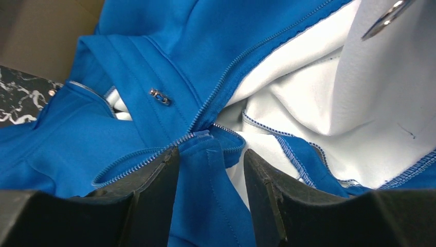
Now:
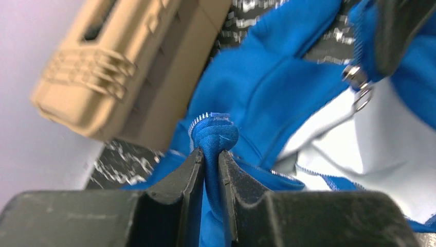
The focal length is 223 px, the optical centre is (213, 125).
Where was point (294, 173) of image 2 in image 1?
[240, 126]
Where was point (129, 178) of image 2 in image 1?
[14, 116]
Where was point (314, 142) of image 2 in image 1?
[273, 88]
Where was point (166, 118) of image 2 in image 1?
[61, 30]
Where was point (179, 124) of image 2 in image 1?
[80, 42]
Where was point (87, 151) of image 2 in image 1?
out of view
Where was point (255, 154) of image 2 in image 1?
[191, 97]
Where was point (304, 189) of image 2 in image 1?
[252, 149]
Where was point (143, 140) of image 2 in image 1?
[15, 61]
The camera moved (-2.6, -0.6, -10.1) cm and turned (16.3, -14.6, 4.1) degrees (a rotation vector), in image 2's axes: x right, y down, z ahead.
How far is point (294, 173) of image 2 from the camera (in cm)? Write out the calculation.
In image 1: (240, 126)
Lens distortion: small
Corrected for the turn = (240, 126) rotated by (-16.3, 14.6, -4.1) degrees = (306, 190)
Disparity in y = 190 - 173 = 17 px
Pixels from centre = 190 - 125 = 65 px
Depth = (focal length * move down - pixels from centre * move ahead) / disparity = (223 * (-0.6) - 65 * (-10.1)) / 17 = (-133.8 - (-656.5)) / 17 = 522.7 / 17 = 30.7 cm
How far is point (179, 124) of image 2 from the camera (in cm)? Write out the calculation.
In image 1: (80, 42)
Lens distortion: small
Corrected for the turn = (80, 42) rotated by (-16.3, 14.6, -4.1) degrees = (150, 120)
Disparity in x = 150 - 179 = -29 px
Pixels from centre = 150 - 213 = -63 px
Depth = (focal length * move right - pixels from centre * move ahead) / disparity = (223 * (-2.6) - (-63) * (-10.1)) / (-29) = (-579.8 - 636.3) / (-29) = -1216.1 / (-29) = 41.9 cm
